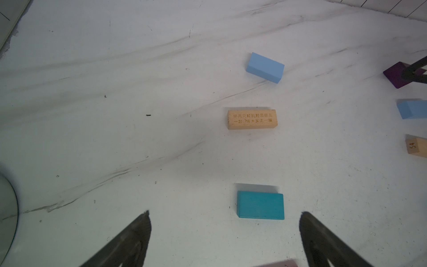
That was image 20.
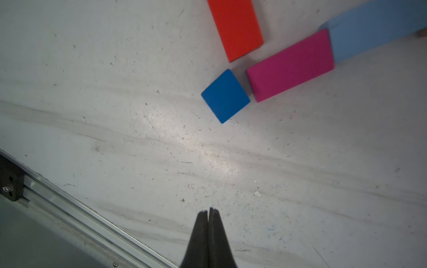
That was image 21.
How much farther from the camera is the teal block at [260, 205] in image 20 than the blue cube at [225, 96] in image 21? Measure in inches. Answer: 2.7 inches.
